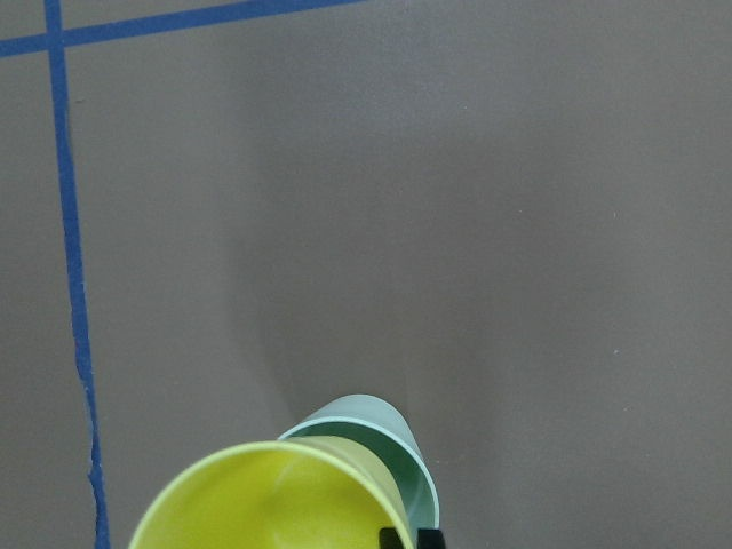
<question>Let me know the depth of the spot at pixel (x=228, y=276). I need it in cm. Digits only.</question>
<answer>30.5</answer>
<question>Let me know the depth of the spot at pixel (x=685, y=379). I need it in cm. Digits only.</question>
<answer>28.7</answer>
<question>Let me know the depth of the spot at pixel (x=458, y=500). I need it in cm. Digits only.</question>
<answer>29.6</answer>
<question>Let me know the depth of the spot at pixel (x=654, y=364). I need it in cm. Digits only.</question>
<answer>28.8</answer>
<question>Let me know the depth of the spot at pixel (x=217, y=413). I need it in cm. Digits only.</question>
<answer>30.6</answer>
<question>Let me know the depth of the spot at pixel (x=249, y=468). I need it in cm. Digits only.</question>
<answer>18.3</answer>
